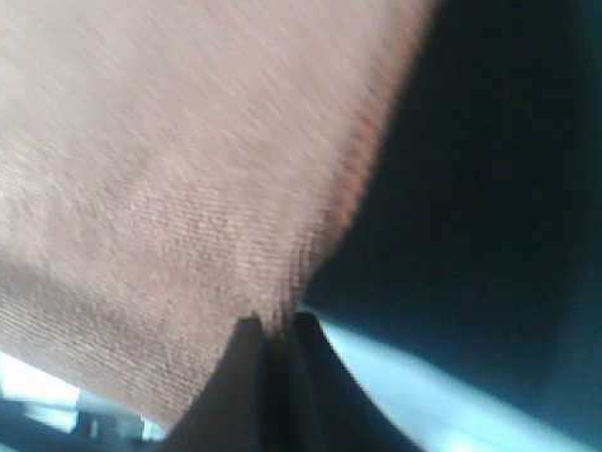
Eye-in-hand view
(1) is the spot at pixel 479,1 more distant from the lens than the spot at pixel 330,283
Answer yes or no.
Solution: no
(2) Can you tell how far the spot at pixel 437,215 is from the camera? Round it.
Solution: I'd estimate 18 centimeters.
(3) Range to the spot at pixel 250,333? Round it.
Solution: It's 11 centimeters away.
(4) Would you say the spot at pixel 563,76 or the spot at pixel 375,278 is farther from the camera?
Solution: Probably the spot at pixel 375,278.
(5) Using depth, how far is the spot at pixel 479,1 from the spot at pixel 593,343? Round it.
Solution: Straight line: 9 centimeters.
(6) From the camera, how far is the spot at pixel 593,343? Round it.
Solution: Roughly 17 centimeters.
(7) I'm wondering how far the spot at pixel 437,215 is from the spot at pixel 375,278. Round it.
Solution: Close to 3 centimeters.
